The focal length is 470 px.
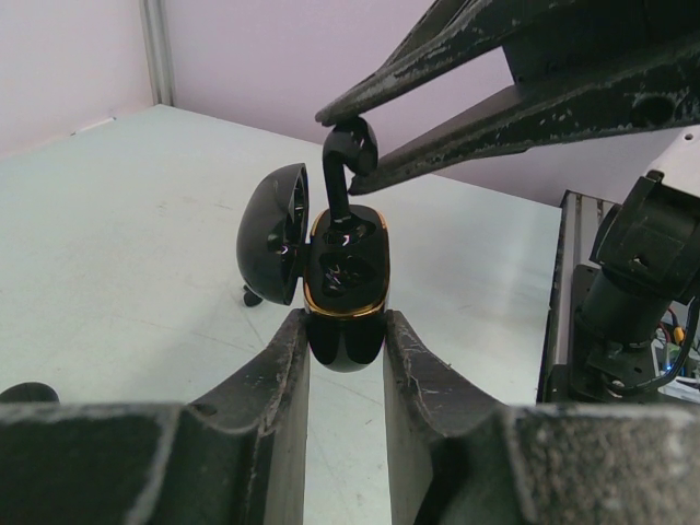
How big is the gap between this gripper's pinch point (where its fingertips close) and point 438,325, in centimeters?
30.2

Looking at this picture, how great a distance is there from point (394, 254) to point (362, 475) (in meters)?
0.266

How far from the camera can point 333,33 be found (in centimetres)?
70.8

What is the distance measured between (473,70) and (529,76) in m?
0.574

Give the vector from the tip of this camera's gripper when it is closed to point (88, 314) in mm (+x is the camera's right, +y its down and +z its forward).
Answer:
(-228, 27, 261)

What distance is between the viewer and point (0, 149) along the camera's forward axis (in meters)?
0.642

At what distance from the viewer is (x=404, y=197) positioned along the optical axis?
64.2 centimetres

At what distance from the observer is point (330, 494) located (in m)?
0.298

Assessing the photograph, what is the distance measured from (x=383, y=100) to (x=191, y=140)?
26.51 inches

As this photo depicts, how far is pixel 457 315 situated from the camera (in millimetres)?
452

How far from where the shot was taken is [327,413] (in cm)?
34.7

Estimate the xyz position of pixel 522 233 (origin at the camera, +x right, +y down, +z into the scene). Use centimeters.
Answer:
(21.8, -3.7, 58.8)

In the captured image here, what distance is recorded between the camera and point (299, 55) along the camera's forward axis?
746 millimetres

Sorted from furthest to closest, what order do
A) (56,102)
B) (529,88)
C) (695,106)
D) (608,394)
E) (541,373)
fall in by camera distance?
(56,102) > (541,373) > (608,394) > (529,88) > (695,106)

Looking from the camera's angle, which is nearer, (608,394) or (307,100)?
(608,394)

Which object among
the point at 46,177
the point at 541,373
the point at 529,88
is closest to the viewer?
the point at 529,88

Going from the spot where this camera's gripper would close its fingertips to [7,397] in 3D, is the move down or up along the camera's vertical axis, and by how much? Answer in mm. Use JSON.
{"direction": "down", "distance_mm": 71}

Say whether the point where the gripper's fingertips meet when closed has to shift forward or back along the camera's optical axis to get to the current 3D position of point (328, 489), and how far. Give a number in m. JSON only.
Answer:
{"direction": "forward", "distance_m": 0.151}

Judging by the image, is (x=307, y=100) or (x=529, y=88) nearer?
(x=529, y=88)

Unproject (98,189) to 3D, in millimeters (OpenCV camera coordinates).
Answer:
(-311, -90, 587)

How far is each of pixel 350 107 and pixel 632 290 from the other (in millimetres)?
351

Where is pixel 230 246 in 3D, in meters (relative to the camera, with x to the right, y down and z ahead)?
(-0.129, -0.017, 0.512)

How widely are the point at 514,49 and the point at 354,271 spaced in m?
0.080

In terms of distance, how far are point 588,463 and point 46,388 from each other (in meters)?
0.374

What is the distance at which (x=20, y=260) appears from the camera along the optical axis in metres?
0.461

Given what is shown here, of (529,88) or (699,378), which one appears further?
(699,378)

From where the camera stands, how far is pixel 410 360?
0.327 feet
